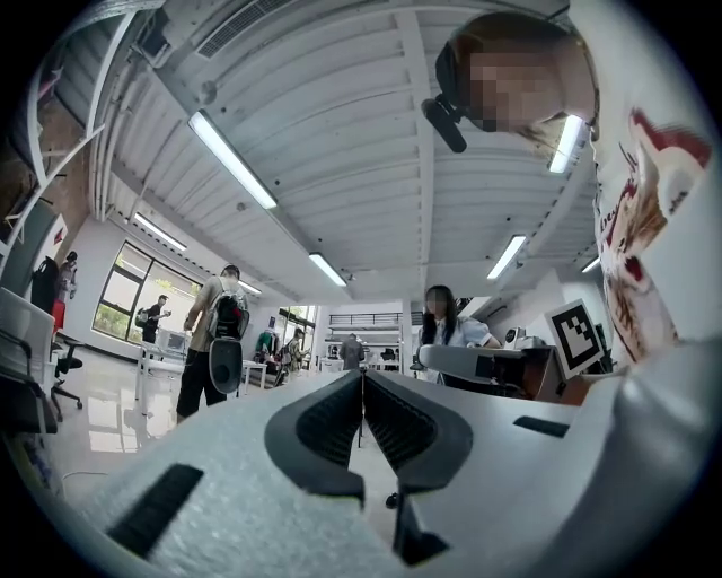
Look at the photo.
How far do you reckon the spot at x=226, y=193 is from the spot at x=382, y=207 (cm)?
223.2 centimeters.
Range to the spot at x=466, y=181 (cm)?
163.5 centimeters.
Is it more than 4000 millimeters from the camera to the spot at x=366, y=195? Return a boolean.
False
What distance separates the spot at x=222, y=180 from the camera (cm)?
163.9 centimeters.
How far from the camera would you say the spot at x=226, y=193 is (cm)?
184.8 centimeters.
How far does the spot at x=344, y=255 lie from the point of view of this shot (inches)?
128.4 inches.
